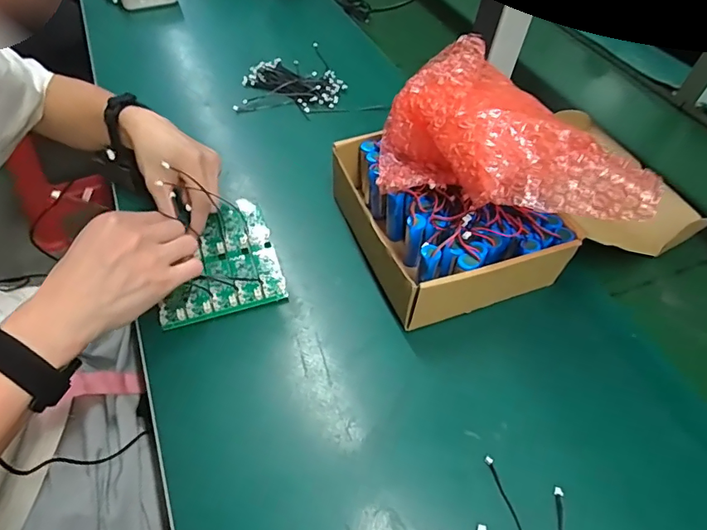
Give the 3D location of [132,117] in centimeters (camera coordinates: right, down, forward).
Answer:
(-23.9, -16.0, 50.6)

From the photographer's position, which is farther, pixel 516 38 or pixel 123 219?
pixel 516 38

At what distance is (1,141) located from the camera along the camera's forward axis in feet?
1.829

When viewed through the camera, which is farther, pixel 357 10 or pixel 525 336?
pixel 357 10

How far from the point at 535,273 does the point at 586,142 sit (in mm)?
134

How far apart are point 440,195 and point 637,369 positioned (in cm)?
23.8

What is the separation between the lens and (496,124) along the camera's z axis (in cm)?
37.8

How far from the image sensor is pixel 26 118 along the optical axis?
22.53 inches

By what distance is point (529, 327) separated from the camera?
17.85 inches

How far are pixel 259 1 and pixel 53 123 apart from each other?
1.579ft

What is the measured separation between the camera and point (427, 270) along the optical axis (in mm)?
414

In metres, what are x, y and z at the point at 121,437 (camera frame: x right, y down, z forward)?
(-0.266, 0.198, 0.538)

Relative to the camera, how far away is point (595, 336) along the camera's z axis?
17.80 inches

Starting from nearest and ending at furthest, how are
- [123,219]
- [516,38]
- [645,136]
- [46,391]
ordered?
[46,391] → [123,219] → [516,38] → [645,136]

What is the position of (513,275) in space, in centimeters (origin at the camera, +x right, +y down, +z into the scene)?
(14.8, 1.0, 43.4)

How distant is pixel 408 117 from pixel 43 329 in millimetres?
338

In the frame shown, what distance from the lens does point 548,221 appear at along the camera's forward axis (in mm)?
443

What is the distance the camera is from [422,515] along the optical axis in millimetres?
364

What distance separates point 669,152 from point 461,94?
613 millimetres

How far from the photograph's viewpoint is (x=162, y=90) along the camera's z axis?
2.816 feet

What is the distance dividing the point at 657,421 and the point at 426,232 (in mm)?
252

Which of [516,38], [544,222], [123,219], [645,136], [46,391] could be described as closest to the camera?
[46,391]
